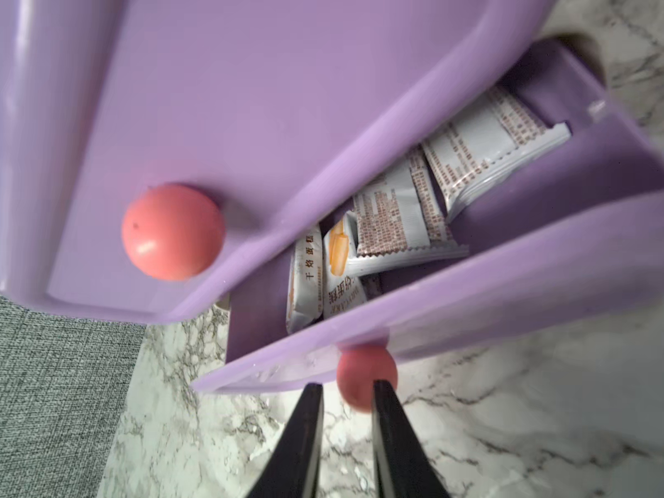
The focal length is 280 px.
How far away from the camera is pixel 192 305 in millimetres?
134

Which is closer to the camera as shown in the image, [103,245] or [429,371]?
[103,245]

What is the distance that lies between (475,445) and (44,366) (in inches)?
29.07

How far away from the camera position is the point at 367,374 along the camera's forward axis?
0.102m

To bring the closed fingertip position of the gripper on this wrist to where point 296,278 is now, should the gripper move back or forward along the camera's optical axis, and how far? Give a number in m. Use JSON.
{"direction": "forward", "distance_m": 0.063}

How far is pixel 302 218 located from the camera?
0.085m

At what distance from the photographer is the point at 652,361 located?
81mm

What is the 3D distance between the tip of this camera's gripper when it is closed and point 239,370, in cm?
4.4

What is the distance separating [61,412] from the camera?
1.818 feet

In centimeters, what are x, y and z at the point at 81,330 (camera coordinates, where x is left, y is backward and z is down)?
(49.4, -58.4, 15.2)

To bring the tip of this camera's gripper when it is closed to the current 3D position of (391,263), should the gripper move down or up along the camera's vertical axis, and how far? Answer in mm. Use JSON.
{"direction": "up", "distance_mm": 42}

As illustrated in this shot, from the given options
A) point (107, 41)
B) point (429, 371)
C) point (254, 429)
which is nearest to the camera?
point (107, 41)

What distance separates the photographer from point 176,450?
1.071ft

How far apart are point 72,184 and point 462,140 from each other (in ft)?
0.431

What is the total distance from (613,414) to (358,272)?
0.099 meters

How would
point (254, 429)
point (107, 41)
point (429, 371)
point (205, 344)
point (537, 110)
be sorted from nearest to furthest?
point (107, 41) < point (537, 110) < point (429, 371) < point (254, 429) < point (205, 344)

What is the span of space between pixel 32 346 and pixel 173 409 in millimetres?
382

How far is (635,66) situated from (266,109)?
0.465 feet

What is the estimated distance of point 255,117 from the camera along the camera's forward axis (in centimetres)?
5.9

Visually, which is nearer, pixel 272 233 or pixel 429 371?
pixel 272 233

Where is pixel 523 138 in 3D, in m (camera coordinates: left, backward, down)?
(-0.074, -0.103, -0.040)

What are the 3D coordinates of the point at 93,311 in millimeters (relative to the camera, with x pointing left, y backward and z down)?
(102, -127, 25)

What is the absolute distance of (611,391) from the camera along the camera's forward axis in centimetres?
8.6

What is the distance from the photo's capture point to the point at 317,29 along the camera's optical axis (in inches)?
1.85

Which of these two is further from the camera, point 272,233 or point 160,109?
point 272,233

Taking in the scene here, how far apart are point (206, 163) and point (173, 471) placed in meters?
0.382

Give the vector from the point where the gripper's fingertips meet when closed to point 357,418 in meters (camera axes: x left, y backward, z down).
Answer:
(-0.009, -0.061, 0.040)
